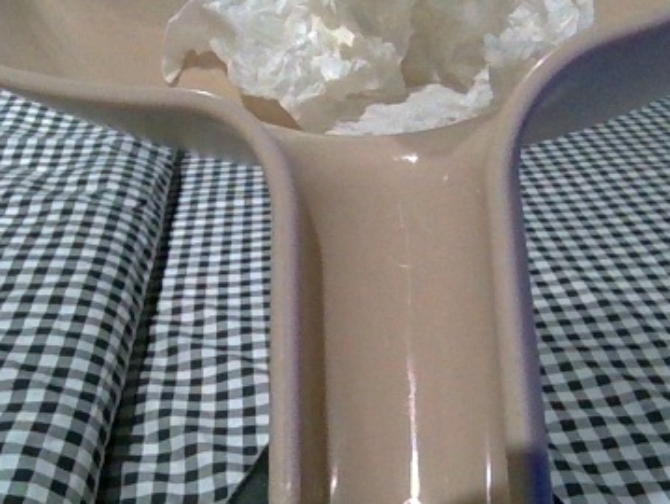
Operator: Give me the range from the camera to the point at x=297, y=432. Use cm.
Robot: ~8 centimetres
Operator: I want the depth gap: how far behind the point at x=396, y=40 is the point at x=15, y=400 (cm)?
Robot: ~32 centimetres
Operator: The dustpan at x=404, y=467 is how far from the camera (cm)?
Robot: ~8 centimetres
